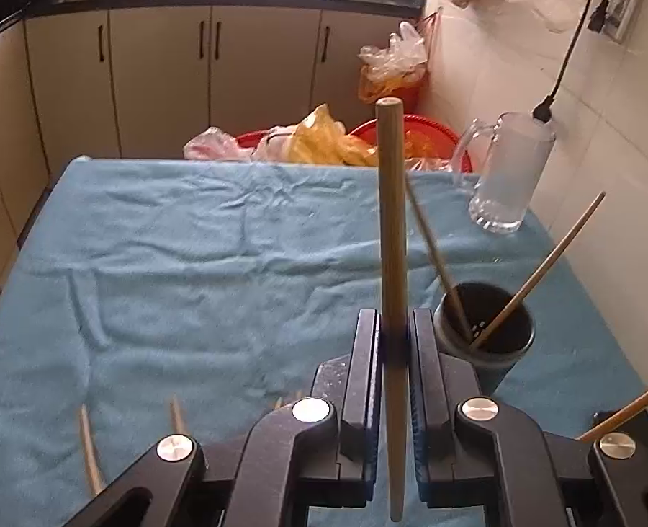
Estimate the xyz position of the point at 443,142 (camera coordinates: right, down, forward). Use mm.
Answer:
(275, -279, 972)

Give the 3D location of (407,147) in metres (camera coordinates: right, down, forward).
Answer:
(0.196, -0.273, 1.007)

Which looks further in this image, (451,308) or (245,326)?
(245,326)

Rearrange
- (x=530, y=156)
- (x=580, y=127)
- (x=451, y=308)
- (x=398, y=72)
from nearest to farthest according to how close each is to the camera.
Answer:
1. (x=451, y=308)
2. (x=530, y=156)
3. (x=580, y=127)
4. (x=398, y=72)

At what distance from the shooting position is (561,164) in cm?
69.1

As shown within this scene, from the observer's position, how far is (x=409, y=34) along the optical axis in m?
1.15

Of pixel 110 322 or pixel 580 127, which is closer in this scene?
pixel 110 322

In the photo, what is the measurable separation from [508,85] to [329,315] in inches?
27.52

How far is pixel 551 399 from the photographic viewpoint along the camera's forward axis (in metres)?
0.39

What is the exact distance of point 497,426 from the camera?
0.232ft

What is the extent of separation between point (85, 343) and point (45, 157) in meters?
1.54

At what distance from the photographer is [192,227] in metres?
0.52

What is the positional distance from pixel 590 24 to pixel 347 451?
2.415ft

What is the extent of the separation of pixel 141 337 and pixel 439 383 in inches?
14.79

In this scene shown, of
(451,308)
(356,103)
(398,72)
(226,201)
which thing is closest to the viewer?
(451,308)

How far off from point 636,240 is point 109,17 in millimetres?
1578

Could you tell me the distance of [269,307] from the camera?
0.45 m

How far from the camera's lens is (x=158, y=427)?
34.1 centimetres

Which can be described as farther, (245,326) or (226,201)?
(226,201)

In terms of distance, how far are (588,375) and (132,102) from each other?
1.58m

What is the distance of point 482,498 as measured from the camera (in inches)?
2.62

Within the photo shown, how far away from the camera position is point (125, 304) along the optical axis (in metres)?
0.43

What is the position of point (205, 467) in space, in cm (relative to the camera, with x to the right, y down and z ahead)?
(-2.1, 3.6, 7.0)
